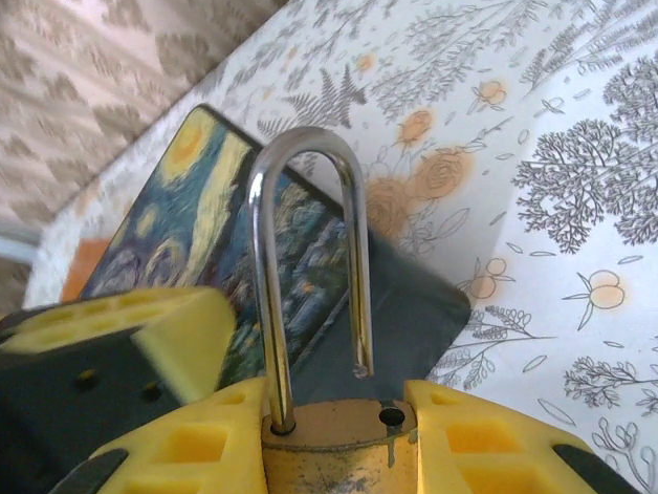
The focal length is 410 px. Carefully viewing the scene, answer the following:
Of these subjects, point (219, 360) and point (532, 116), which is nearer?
point (219, 360)

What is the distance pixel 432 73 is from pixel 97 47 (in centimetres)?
37.8

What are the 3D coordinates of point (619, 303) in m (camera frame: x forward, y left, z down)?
(0.149, -0.108, 0.021)

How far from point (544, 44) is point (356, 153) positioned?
0.385ft

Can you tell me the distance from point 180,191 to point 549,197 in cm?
17.7

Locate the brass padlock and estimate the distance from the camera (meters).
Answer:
(333,456), 0.072 meters

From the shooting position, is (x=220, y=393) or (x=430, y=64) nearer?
(x=220, y=393)

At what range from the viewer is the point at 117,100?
0.494 meters

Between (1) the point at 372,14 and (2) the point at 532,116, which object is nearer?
(2) the point at 532,116

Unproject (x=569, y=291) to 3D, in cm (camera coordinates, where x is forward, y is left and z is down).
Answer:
(16.1, -9.6, 1.8)

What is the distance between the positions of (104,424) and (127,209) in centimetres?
42.1

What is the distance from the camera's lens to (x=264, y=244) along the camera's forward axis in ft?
0.227

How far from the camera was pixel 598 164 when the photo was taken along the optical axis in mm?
169

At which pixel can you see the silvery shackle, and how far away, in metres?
[308,164], 0.267 metres

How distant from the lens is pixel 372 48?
0.943 ft

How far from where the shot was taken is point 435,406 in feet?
0.250

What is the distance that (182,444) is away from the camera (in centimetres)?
7.3

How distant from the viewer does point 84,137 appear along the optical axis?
542 millimetres

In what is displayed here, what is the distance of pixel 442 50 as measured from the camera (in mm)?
244
